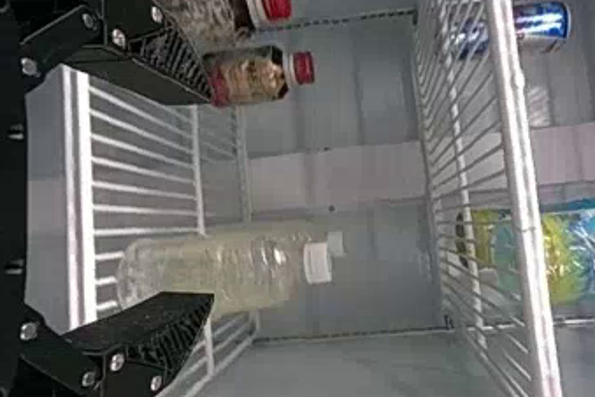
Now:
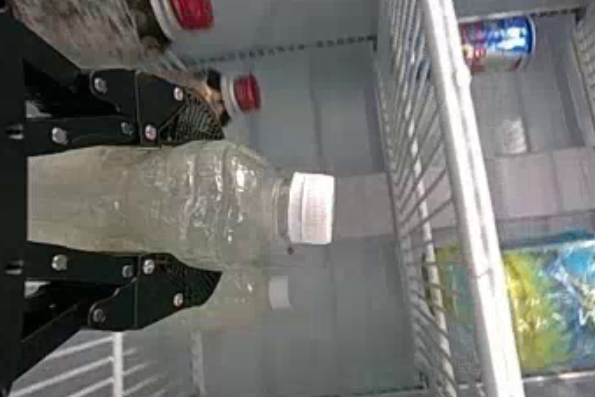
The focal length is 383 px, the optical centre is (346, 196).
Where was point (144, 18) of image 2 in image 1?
[240, 11]
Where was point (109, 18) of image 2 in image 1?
[212, 11]
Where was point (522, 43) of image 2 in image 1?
[558, 27]
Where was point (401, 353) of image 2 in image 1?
[428, 300]
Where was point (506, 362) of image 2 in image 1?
[540, 296]
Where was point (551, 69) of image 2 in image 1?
[580, 45]
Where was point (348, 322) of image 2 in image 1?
[382, 272]
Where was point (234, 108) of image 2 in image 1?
[292, 81]
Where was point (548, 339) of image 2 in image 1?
[569, 280]
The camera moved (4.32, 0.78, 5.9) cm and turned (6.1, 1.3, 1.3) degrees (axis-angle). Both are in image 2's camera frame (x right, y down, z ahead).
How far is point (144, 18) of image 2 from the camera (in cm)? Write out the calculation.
Same point in image 1: (240, 11)
Lens distortion: small
With the camera's turn undone = (240, 11) rotated by (-6.1, -1.3, -1.3) degrees = (232, 60)
Disparity in x = 232 − 144 = 88 px
Pixels from centre = 232 − 346 = -114 px
Depth = (focal length × move right − pixels from centre × move ahead) ÷ disparity = (383 × 4.32 − (-114) × 5.9) ÷ 88 = (1654.56 − (-672.6)) ÷ 88 = 2327.16 ÷ 88 = 26.4 cm
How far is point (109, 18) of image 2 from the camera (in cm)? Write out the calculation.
Same point in image 1: (212, 11)
Lens distortion: small
With the camera's turn undone = (212, 11) rotated by (-6.1, -1.3, -1.3) degrees = (205, 61)
Disparity in x = 205 − 109 = 96 px
Pixels from centre = 205 − 346 = -141 px
Depth = (focal length × move right − pixels from centre × move ahead) ÷ disparity = (383 × 4.32 − (-141) × 5.9) ÷ 96 = (1654.56 − (-831.9)) ÷ 96 = 2486.46 ÷ 96 = 25.9 cm
